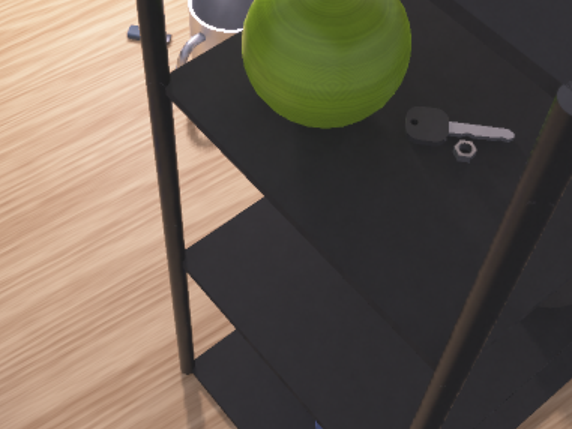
The point at (x=231, y=26) sits 101.0 centimetres from the camera.
The camera depth at the key at (x=440, y=128) is 47.8 centimetres.
Seen from the camera, the point at (x=301, y=417) lies at a depth of 79.2 centimetres.
